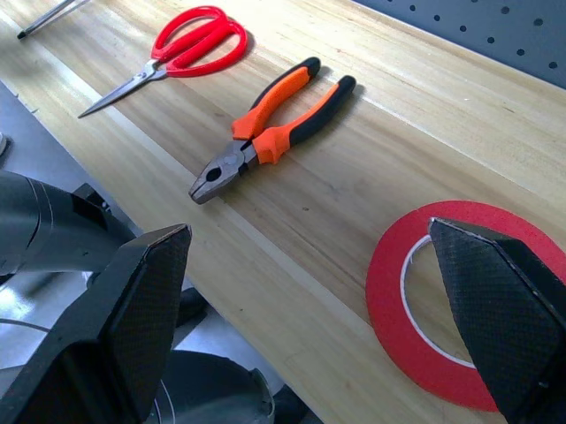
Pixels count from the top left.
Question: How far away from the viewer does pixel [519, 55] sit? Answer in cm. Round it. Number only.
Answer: 28

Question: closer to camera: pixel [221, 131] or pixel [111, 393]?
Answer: pixel [111, 393]

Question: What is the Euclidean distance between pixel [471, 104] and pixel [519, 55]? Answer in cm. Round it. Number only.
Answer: 6

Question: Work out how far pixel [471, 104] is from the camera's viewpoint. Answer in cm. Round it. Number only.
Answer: 27

